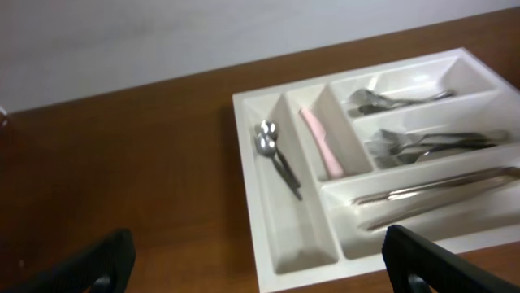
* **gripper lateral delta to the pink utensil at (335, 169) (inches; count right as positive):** 4
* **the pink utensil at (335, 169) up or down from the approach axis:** down
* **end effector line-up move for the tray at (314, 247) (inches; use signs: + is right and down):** (3, 8)
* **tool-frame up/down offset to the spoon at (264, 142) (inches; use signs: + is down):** 5
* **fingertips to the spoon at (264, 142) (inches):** 14
